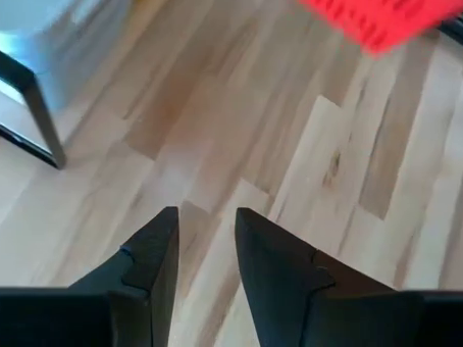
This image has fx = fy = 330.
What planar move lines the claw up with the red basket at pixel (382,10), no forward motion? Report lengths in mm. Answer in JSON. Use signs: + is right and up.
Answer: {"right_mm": 97, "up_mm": 74}
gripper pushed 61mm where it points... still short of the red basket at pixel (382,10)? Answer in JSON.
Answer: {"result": true}
